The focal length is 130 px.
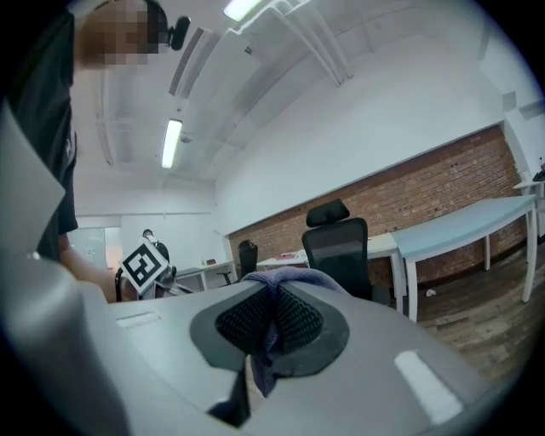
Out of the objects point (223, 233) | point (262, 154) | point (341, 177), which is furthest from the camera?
point (223, 233)

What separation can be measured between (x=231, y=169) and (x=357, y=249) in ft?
10.004

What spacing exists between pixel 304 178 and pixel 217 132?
6.181 feet

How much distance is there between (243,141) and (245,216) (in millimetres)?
1561

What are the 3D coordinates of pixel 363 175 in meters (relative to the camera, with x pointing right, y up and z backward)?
(0.942, 0.451, -1.197)

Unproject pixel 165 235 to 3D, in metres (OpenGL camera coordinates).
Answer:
(-2.536, -0.409, -2.438)

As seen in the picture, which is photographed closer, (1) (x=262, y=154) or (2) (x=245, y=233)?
(1) (x=262, y=154)

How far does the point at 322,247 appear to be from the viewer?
0.942 m

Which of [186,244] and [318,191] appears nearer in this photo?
[318,191]

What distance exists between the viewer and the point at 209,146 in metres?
2.331

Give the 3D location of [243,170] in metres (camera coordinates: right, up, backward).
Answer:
(-0.662, 0.989, -2.581)

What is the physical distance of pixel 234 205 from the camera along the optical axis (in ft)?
9.454

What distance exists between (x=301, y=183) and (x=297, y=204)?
30.6 cm

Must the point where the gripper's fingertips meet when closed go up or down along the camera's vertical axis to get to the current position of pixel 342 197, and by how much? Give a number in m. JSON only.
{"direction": "up", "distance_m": 0.307}

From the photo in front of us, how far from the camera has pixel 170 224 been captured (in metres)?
2.584

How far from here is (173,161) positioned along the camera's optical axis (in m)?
2.384

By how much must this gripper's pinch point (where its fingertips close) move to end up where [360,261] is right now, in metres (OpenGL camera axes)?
(0.562, -0.235, -0.623)

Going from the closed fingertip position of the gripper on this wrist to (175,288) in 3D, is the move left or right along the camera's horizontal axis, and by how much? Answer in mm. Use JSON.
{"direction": "left", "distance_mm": 175}

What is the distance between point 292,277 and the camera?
101mm

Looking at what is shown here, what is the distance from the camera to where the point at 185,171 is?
2.835m

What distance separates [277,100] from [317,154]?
1164 millimetres

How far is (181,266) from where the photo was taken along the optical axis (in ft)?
8.208

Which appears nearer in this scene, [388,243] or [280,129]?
[388,243]

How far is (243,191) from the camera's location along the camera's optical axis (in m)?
2.625

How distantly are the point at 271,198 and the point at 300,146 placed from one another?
916 millimetres

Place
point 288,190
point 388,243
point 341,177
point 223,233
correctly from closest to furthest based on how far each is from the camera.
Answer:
point 388,243
point 341,177
point 288,190
point 223,233

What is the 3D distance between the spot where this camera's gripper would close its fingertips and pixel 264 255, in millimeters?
2476
